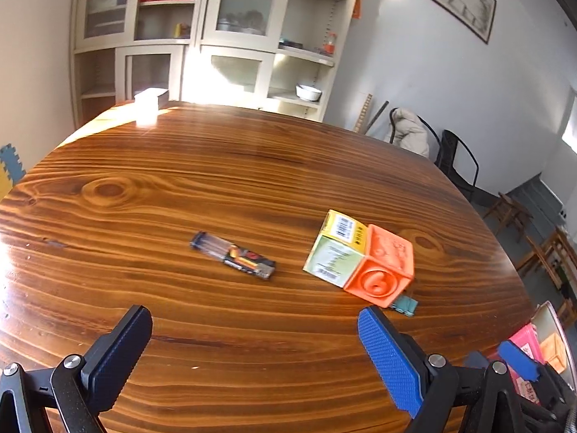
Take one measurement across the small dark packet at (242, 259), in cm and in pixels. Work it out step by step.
Actual size ≈ 8.4 cm
Opposite edges: (192, 238), (273, 273)
Apparent size = √((273 − 192)² + (273 − 238)²) = 88 px
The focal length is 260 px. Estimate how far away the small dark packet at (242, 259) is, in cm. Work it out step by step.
Depth = focal length × actual size ÷ apparent size = 260 × 8.4 ÷ 88 = 24.8 cm
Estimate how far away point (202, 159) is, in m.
0.379
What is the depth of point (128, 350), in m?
0.081
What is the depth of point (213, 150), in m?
0.405
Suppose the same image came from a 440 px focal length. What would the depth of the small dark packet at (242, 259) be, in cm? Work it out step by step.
Depth = focal length × actual size ÷ apparent size = 440 × 8.4 ÷ 88 = 42.0 cm
